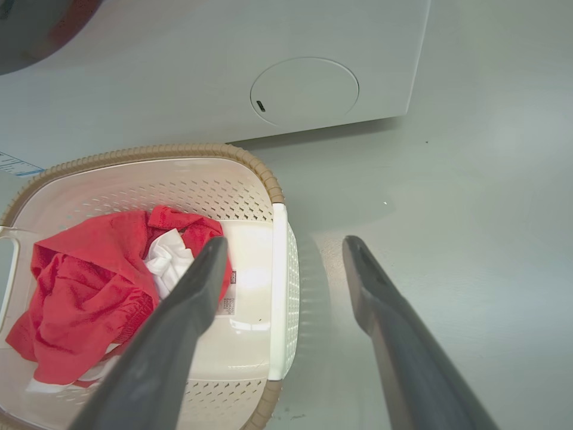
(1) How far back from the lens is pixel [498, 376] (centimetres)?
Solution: 24.9 centimetres
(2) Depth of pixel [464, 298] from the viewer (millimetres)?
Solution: 279 millimetres
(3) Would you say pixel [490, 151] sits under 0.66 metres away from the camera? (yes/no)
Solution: Yes
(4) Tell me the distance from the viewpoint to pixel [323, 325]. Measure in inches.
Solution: 12.1 inches
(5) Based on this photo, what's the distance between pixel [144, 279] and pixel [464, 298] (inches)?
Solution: 12.1 inches
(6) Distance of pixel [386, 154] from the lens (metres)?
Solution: 0.353 metres
